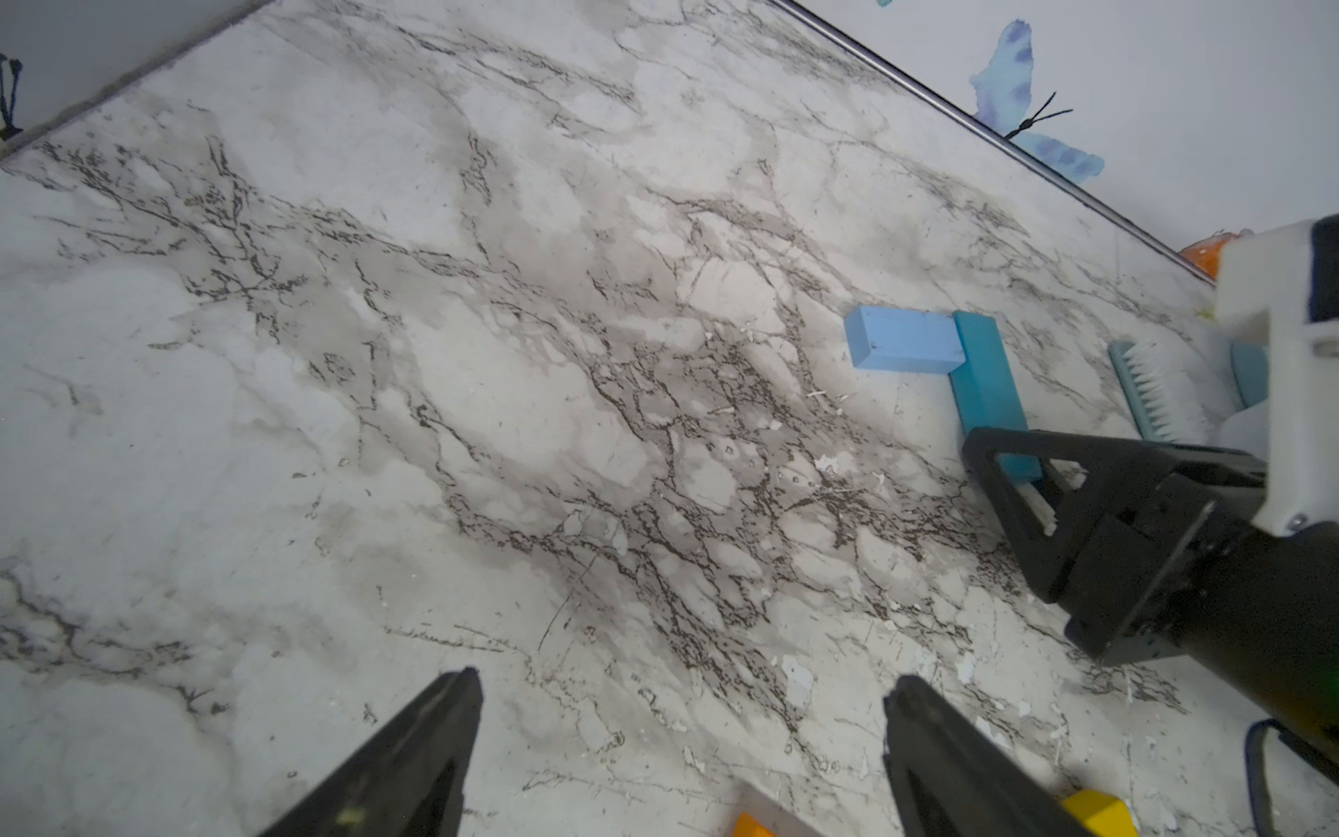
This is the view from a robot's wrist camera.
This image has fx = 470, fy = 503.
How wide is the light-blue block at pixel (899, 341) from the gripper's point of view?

3.1cm

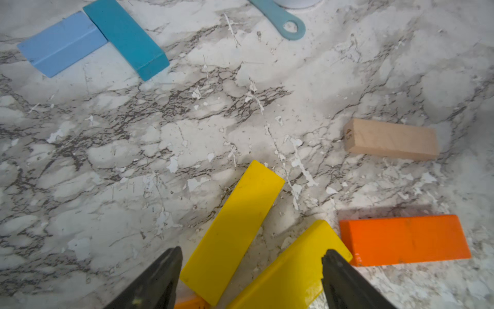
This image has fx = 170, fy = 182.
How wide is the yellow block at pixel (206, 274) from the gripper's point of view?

2.9cm

